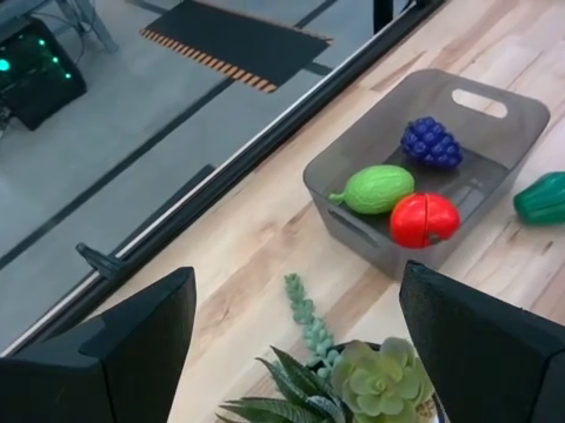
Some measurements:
Report the depth value at the surface at (127, 133). No need to be exact. The surface at (127, 133) sits about 7 ft away.
Report the depth value at the surface at (107, 96). No need to be exact. The surface at (107, 96) sits about 8 ft away.
Report the depth value at the surface at (130, 152). No need to be exact. The surface at (130, 152) sits about 7 ft away.
Report the depth value at the surface at (126, 73). No need to be exact. The surface at (126, 73) sits about 8 ft away.
Of the surface at (441, 388) and the surface at (310, 306), which sits deeper in the scene? That would be the surface at (310, 306).
Distance between the surface at (126, 73) and the surface at (134, 351) please
No need to be exact. The distance is about 9 ft.
For the log: distance between the surface at (441, 388) and the surface at (127, 133)? No need to be exact. 7 ft
how about the surface at (134, 351), is it farther than 0.4 ft from the camera
Return a boolean. False
